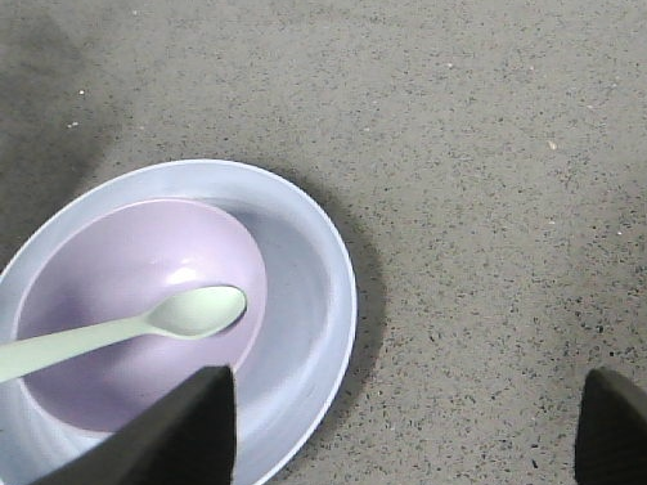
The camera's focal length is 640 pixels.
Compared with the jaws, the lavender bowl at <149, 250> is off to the left.
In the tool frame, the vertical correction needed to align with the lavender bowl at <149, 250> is 66 millimetres down.
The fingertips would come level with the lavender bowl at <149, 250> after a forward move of 264 millimetres.
